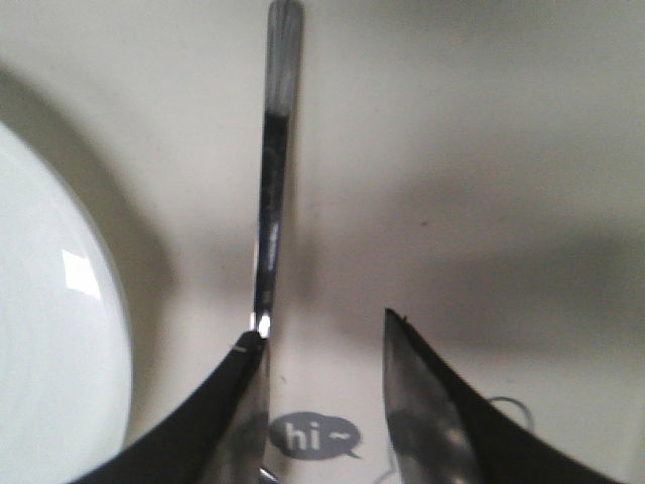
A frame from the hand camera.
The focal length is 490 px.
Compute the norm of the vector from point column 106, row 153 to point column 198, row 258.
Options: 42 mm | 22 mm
42 mm
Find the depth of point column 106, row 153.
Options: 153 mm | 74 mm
153 mm
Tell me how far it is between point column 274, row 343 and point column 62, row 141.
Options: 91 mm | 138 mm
91 mm
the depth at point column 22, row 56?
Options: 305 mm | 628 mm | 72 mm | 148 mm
148 mm
